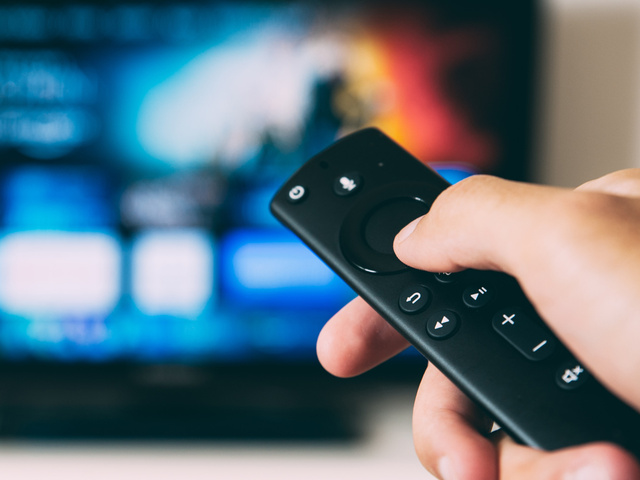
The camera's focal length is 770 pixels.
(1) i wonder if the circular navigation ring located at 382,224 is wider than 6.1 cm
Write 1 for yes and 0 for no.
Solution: 0
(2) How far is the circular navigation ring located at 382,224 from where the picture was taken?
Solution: 19.9 cm from the camera.
